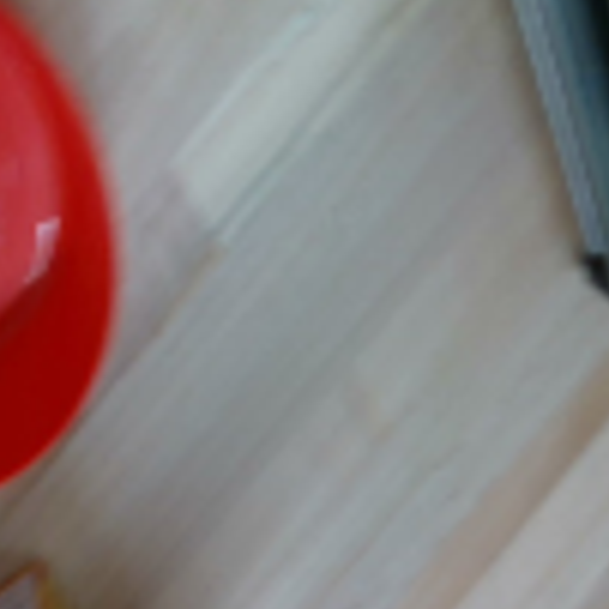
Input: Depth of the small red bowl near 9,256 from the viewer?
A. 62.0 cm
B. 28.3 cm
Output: B
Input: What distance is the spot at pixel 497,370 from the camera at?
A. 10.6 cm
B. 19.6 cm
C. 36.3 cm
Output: C
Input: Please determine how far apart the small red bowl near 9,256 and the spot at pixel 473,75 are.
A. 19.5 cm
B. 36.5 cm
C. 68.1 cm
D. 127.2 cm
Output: A
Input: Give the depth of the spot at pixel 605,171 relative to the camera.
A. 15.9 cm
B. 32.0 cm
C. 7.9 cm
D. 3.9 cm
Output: B
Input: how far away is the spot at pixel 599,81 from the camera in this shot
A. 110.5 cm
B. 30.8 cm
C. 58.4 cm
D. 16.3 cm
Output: B
